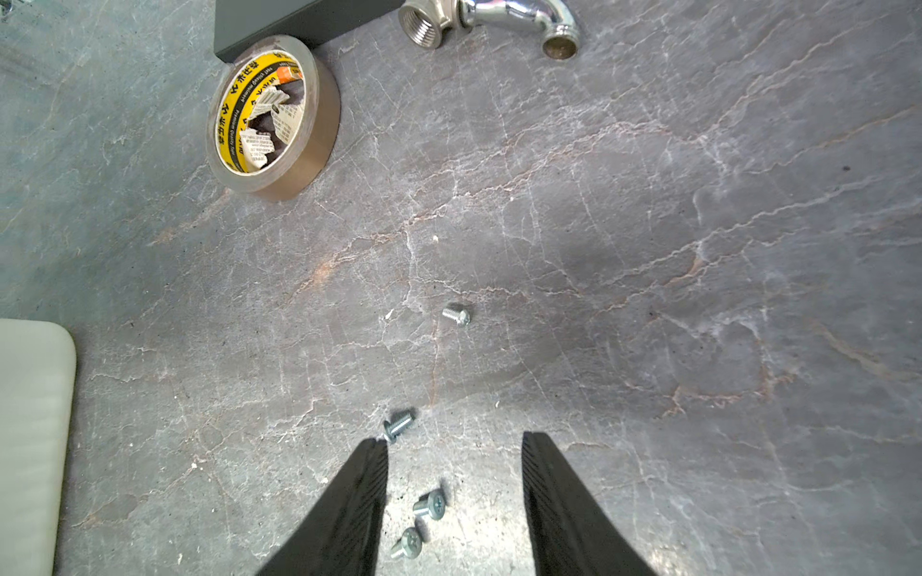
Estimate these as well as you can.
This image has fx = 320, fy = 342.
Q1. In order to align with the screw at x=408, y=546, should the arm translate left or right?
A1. Left.

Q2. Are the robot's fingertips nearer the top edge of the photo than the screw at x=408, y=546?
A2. Yes.

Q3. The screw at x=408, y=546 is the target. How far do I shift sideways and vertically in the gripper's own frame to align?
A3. 2.3 cm left, then 9.3 cm down.

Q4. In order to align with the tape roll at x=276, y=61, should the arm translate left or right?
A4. Left.

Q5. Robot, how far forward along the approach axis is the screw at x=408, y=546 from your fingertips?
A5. 2.4 cm.

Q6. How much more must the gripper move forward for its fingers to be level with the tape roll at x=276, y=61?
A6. 19.4 cm.

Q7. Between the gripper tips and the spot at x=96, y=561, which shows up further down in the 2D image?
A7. The spot at x=96, y=561.

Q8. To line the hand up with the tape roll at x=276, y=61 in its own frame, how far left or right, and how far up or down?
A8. 12.3 cm left, then 11.3 cm up.

